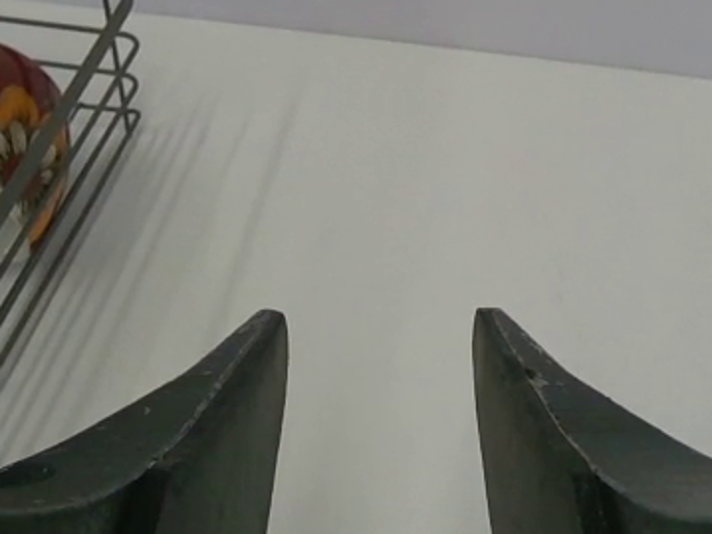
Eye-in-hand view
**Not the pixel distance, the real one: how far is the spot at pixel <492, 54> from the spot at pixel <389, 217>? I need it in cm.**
16.6 cm

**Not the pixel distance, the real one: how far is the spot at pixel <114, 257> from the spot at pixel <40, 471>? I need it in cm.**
39.2 cm

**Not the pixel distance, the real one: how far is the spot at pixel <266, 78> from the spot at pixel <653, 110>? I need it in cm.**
26.4 cm

